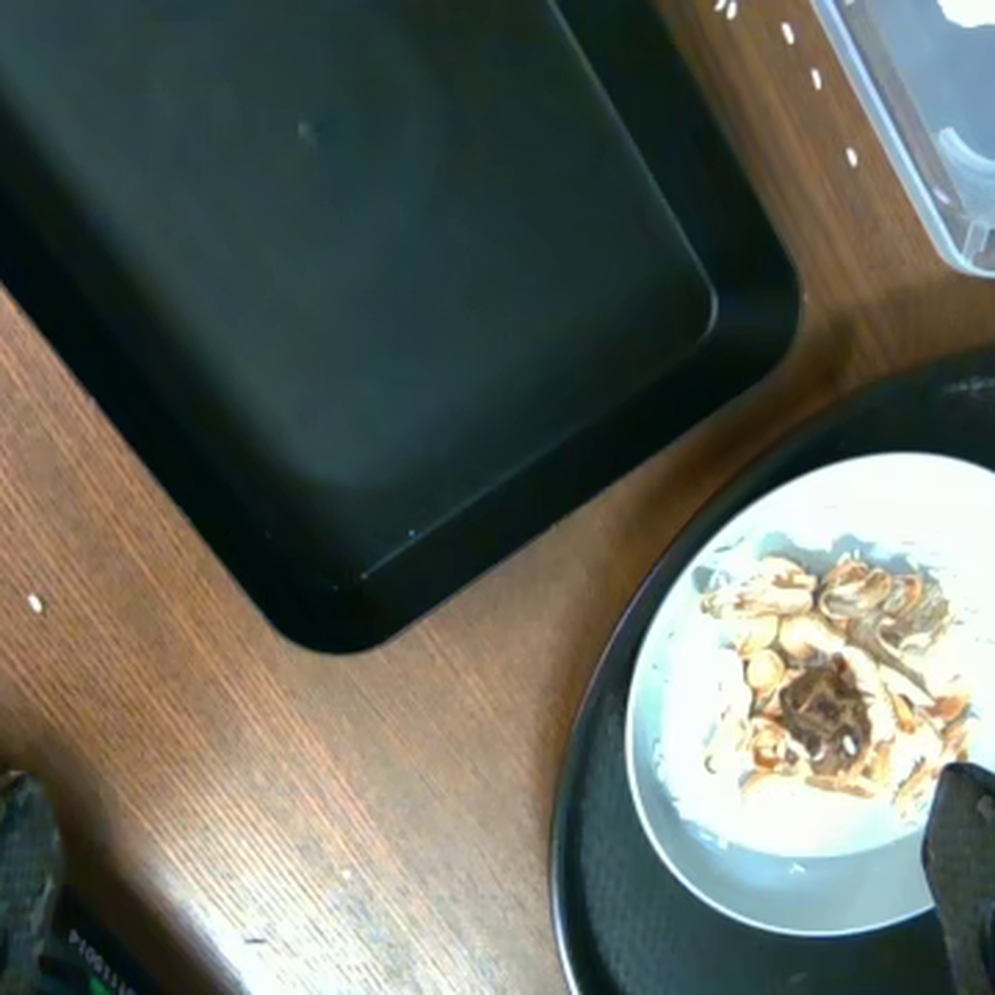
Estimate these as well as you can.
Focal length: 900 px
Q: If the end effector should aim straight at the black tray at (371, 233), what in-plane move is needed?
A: Left by 0.041 m; up by 0.023 m.
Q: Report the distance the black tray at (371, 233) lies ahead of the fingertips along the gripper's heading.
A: 0.220 m.
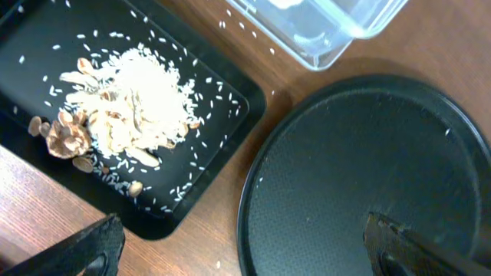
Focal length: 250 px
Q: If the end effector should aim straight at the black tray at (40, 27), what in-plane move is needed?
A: Left by 0.211 m; up by 0.063 m.
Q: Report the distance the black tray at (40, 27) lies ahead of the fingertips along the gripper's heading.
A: 0.205 m.
